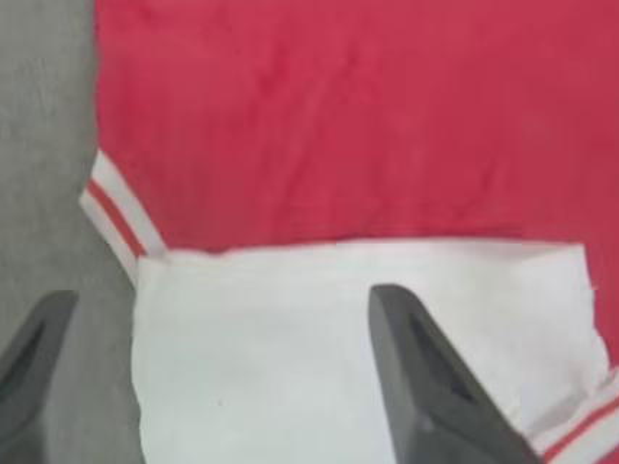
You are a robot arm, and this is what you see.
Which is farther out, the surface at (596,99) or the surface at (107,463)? surface at (596,99)
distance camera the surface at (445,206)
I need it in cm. 24.0
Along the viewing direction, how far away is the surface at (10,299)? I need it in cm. 21.6
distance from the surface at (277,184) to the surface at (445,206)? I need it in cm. 5.7
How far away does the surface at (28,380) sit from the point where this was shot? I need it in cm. 8.3
